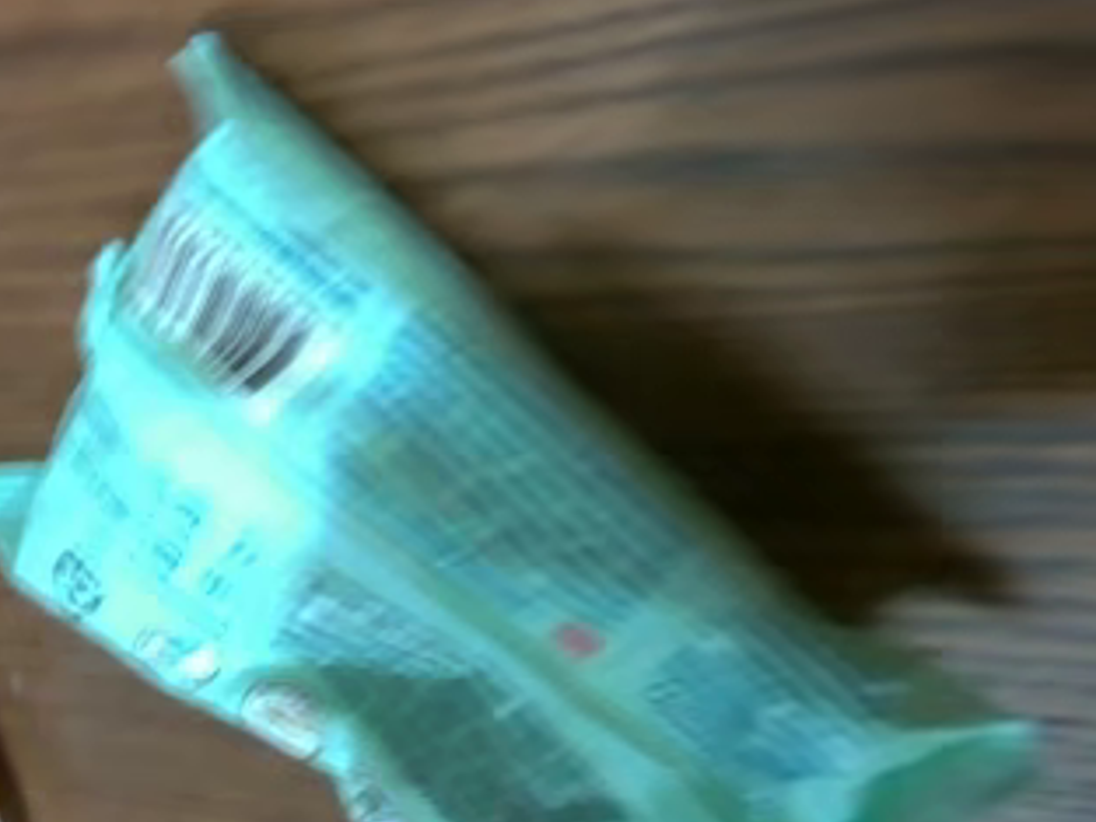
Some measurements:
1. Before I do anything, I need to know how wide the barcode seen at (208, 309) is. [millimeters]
12
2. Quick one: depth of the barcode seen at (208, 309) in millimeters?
136
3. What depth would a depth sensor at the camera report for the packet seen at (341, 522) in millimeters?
136
